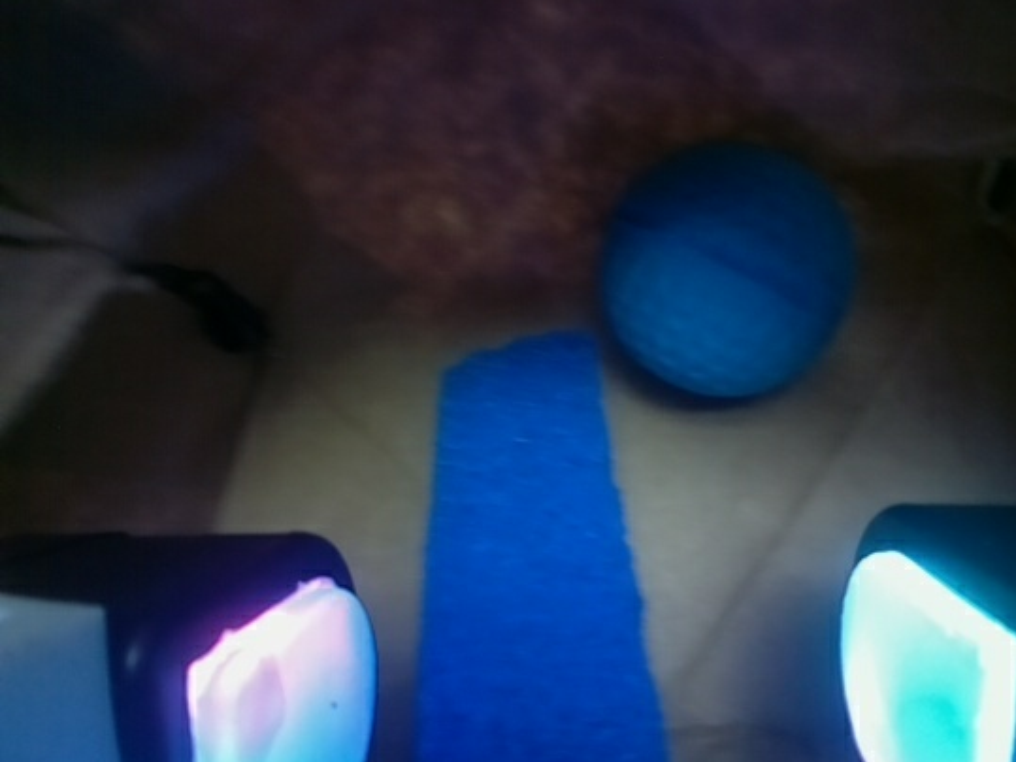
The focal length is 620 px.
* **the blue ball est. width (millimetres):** 38
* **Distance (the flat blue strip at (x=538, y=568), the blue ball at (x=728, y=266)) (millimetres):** 49
